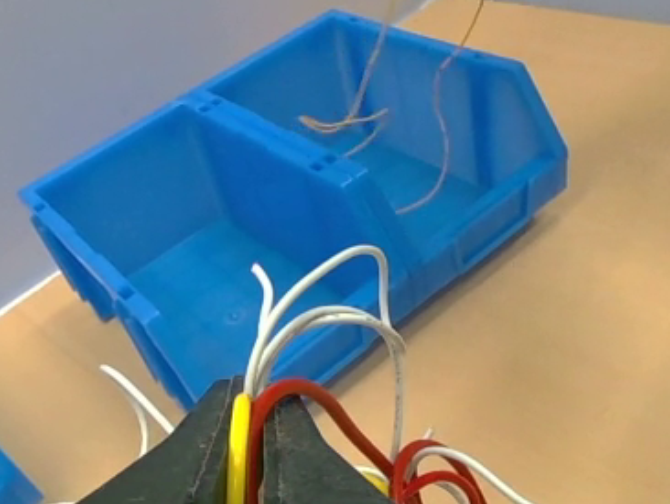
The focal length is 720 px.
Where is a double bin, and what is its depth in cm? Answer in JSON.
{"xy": [297, 197], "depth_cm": 47.5}
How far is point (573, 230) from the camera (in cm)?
50.8
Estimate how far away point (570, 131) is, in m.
0.589
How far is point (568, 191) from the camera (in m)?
0.537
